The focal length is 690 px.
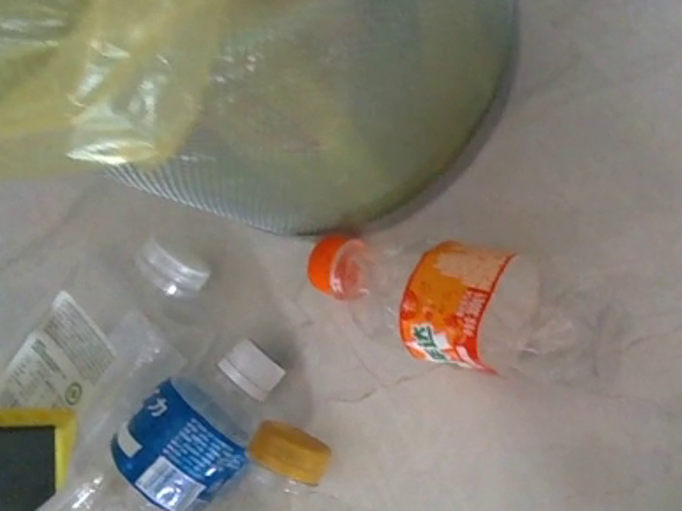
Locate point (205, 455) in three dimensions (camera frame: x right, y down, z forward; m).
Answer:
(-0.067, 0.099, 0.345)

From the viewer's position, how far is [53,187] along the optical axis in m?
0.503

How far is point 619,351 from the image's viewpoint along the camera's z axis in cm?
31.0

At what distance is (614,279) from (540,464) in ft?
0.312

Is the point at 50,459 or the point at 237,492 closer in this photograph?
the point at 50,459

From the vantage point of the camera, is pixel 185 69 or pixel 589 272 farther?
pixel 589 272

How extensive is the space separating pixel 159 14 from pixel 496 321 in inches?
6.92

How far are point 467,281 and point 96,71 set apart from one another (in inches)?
6.96

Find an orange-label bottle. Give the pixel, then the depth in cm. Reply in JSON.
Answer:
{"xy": [455, 307], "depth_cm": 29.2}

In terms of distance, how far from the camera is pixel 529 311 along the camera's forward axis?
0.287m

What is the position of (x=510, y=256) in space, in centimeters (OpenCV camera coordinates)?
(7.4, 0.0, 29.9)

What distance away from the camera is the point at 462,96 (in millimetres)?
318

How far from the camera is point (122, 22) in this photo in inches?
6.43

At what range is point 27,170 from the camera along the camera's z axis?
0.181 metres

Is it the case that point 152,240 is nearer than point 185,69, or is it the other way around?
point 185,69

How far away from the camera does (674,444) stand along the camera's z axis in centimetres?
29.0

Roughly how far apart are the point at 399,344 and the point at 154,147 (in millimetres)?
208

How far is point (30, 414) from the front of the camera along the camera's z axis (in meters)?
0.332
